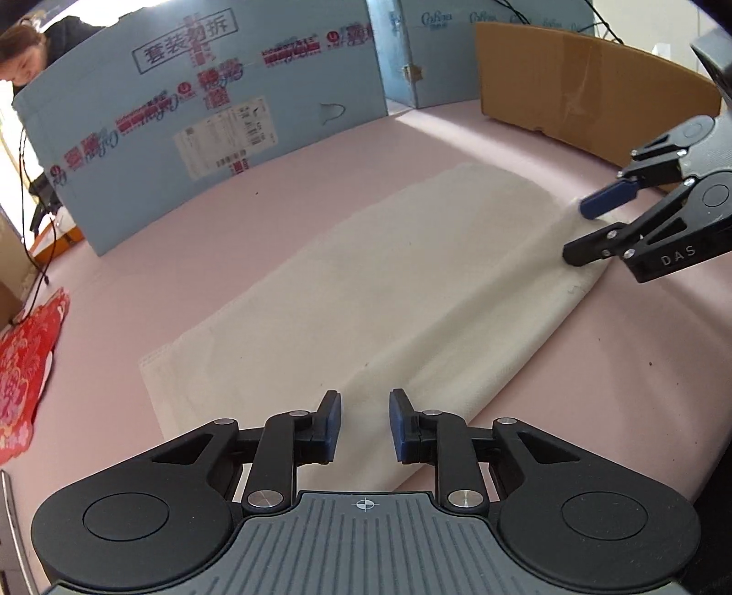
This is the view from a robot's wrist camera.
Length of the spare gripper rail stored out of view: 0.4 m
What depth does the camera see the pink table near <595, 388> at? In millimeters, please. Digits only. 148
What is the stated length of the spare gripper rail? The stated length of the spare gripper rail is 0.4 m.
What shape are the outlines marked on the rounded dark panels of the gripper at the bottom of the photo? Oval, nearly circular
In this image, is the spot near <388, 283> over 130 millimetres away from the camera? yes
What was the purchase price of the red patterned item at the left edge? Cannot be determined from the photo
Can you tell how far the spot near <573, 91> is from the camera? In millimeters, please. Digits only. 258
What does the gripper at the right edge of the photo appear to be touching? It appears to be touching a corner of the cream cloth.
